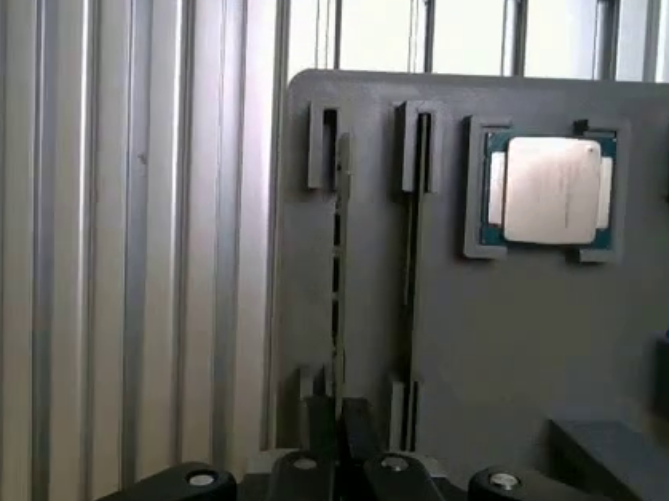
point [200, 294] z-depth - 27 centimetres.
the grey holder at [524, 374] z-depth - 27 centimetres.
the processor chip at [551, 187] z-depth - 26 centimetres.
point [361, 144] z-depth - 26 centimetres.
point [390, 415] z-depth - 26 centimetres.
point [328, 471] z-depth - 11 centimetres.
point [134, 404] z-depth - 27 centimetres.
camera-to-point [459, 362] distance - 27 centimetres.
